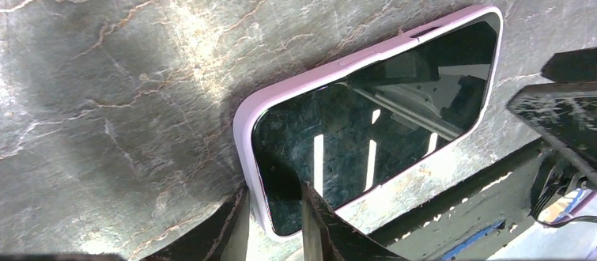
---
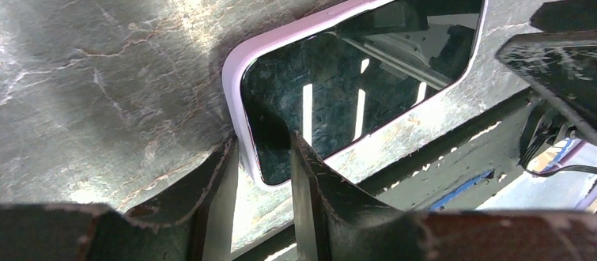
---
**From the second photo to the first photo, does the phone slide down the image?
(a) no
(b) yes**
(b) yes

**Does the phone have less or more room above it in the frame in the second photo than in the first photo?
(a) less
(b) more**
(a) less

